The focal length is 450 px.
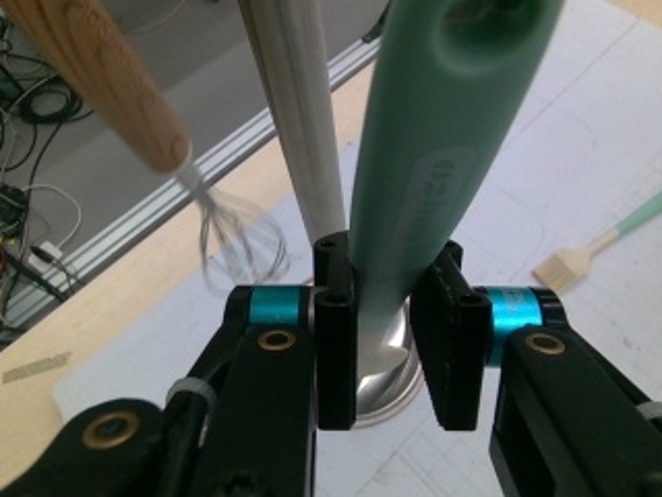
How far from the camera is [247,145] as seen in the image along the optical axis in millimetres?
1305

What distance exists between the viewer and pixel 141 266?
0.482 metres

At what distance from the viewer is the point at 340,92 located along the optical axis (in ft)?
1.847

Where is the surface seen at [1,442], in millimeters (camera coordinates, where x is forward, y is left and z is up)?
(420, 306, -180)

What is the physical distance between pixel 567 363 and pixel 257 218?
0.435 meters

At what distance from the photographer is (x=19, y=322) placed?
114.3 cm

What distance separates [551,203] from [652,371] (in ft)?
0.591

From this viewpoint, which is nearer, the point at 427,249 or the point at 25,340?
the point at 427,249

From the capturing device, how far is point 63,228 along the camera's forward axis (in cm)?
124.4

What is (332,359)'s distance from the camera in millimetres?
85

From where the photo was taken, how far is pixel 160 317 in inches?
17.50

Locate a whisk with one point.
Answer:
[209,197]

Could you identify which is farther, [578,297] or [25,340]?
[25,340]

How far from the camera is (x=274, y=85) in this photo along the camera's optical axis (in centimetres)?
12.2

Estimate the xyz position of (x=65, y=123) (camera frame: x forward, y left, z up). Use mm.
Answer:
(1405, 827, 390)

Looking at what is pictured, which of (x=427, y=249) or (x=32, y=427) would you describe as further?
(x=32, y=427)

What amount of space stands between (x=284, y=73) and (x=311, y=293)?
62 millimetres

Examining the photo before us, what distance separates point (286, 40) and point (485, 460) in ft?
1.217
